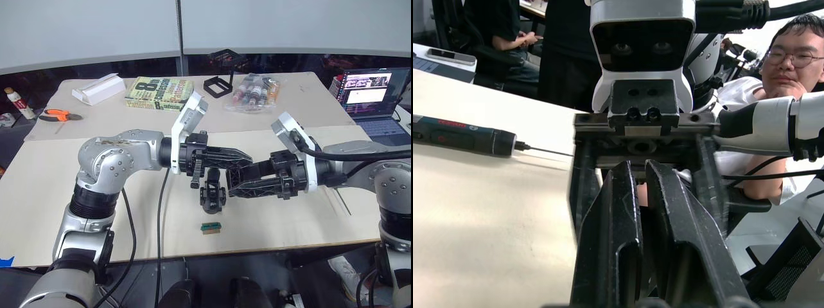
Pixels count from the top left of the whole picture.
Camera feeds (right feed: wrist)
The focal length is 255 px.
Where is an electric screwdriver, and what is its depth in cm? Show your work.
Position in the image: (458, 135)
Endpoints: (489, 154), (493, 128)
Span in the image = √((493 - 489)² + (154 - 128)²) = 26 px
Actual span ≈ 3.8 cm
Distance = focal length · actual span / span in the image = 255 · 3.8 / 26 = 37.3 cm
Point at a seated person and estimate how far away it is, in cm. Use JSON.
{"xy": [776, 61], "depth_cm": 81.1}
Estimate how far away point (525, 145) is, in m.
0.399
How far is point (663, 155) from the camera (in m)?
0.142
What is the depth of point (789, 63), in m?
0.789
